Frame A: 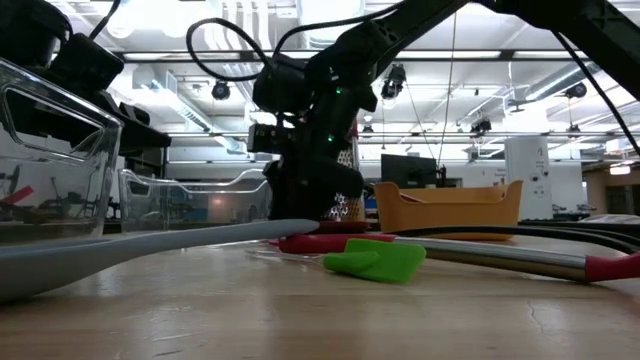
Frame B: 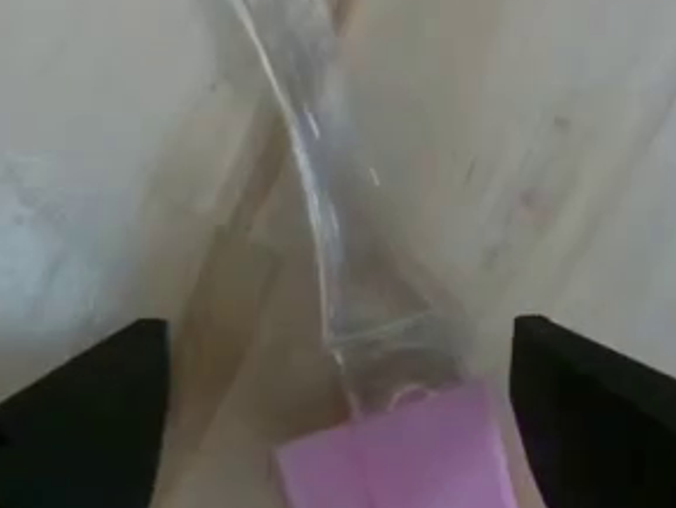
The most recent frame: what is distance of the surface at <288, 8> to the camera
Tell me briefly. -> Close to 116 mm.
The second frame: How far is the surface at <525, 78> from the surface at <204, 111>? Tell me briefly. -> I get 52 mm.
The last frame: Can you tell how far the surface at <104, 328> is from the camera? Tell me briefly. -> Roughly 110 mm from the viewpoint.
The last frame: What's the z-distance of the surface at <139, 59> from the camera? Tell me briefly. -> The camera is 111 mm from the surface at <139, 59>.
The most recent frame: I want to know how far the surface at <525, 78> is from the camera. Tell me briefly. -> It's about 124 mm away.
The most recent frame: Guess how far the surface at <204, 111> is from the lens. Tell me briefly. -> 113 mm or so.
